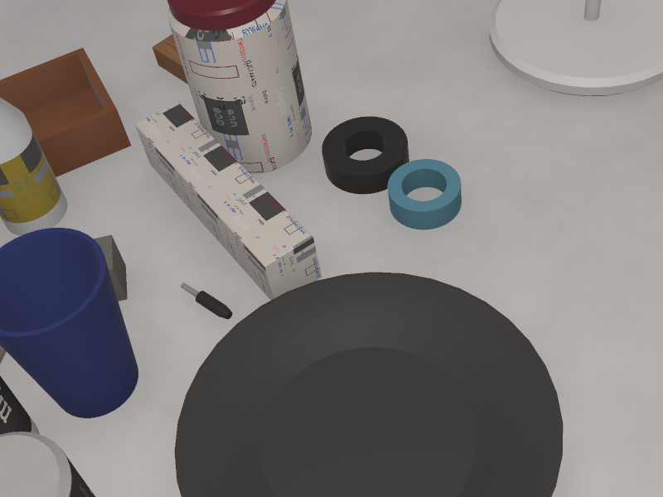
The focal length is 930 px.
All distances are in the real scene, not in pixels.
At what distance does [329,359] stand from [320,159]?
0.188 meters

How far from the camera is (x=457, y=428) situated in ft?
1.794

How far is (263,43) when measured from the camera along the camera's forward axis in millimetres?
626

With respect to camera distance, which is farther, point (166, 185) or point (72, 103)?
point (72, 103)

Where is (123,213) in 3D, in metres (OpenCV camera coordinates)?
(-0.158, -0.027, 0.706)

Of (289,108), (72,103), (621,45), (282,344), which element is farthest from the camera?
(72,103)

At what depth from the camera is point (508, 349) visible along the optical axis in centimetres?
56.2

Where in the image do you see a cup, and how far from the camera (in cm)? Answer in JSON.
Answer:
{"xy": [78, 344], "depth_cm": 52.3}

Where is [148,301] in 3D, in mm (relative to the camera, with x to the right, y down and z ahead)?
(-127, 37, 646)

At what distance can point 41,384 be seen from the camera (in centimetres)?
55.8

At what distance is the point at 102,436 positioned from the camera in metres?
0.579

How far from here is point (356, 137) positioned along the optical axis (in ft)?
2.317

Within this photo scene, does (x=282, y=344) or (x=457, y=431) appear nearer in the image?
(x=457, y=431)

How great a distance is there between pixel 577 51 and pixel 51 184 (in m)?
0.418

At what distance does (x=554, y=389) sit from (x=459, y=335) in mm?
71

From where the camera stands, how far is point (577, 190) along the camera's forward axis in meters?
0.662

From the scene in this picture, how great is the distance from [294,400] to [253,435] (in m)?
0.034

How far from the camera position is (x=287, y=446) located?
1.816 feet
